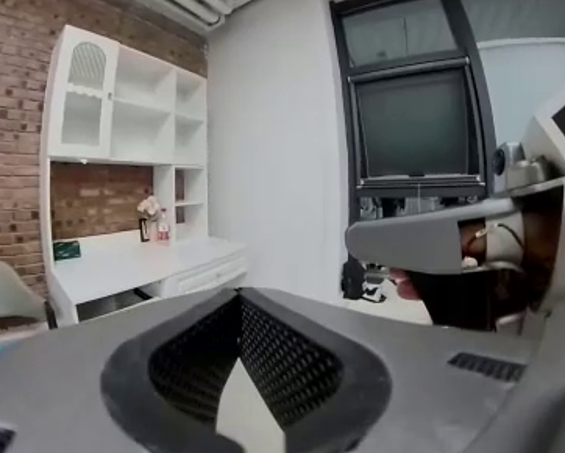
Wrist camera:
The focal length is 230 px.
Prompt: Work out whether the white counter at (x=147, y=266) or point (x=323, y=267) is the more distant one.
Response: point (x=323, y=267)

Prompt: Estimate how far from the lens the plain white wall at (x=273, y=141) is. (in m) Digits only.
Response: 1.626

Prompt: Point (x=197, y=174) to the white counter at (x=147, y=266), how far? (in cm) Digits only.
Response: 81.6

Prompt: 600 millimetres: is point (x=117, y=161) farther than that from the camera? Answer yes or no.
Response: Yes

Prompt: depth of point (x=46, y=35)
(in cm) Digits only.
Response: 60.2

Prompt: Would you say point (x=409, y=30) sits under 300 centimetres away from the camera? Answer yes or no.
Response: Yes

